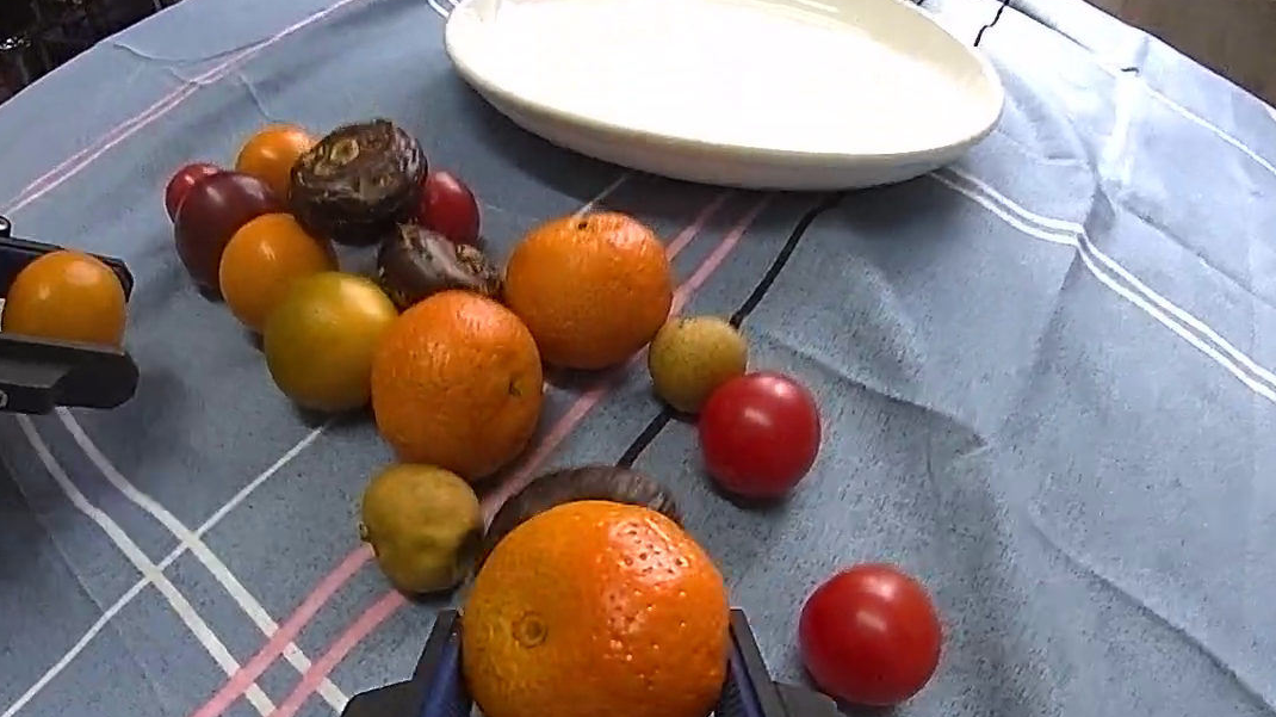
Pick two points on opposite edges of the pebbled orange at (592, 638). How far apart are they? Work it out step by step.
Actual span ≈ 3.8 cm
Edges: (462, 634), (727, 644)
Span in pixels = √((727 - 462)² + (644 - 634)²) = 265 px
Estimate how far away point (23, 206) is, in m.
0.27
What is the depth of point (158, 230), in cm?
24.8
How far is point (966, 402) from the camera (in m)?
0.20
